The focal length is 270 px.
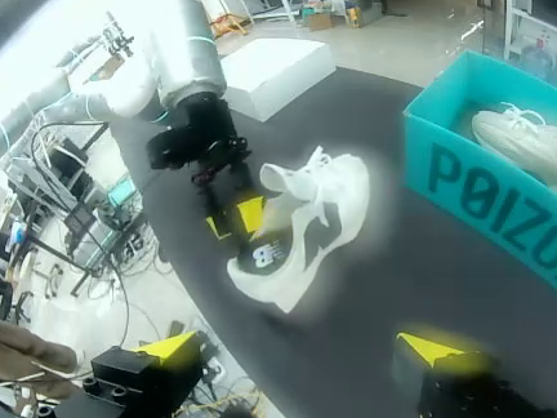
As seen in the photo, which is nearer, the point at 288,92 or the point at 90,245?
the point at 288,92

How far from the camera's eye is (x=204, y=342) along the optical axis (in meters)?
1.090

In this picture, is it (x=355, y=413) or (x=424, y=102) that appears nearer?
(x=355, y=413)

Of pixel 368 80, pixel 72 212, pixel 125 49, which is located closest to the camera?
pixel 368 80

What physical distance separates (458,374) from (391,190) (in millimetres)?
412

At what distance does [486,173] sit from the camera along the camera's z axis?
0.260m

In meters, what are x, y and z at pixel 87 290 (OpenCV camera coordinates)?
(-1.692, 0.647, 1.868)

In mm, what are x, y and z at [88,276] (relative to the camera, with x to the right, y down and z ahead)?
(-1710, 538, 1938)

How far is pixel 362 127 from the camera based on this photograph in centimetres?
55.3

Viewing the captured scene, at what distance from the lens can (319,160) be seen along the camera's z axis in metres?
0.411

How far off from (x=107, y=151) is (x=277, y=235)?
404.8 centimetres

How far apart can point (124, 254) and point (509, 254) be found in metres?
2.203

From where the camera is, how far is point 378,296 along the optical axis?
1.162 ft

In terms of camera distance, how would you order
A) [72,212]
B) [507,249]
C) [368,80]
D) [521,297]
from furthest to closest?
[72,212] > [368,80] > [507,249] > [521,297]

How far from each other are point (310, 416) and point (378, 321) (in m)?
0.166

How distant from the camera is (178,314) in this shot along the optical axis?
1.382 metres

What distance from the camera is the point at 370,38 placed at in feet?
8.163

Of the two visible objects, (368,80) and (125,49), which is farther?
(125,49)

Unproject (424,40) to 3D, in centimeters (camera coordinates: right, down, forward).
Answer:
(146.6, -183.8, 216.2)

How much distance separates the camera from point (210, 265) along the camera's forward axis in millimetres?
499

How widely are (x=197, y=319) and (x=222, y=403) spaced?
1.636 ft

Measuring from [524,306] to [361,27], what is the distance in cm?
354.7

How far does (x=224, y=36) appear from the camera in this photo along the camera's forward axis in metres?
4.377
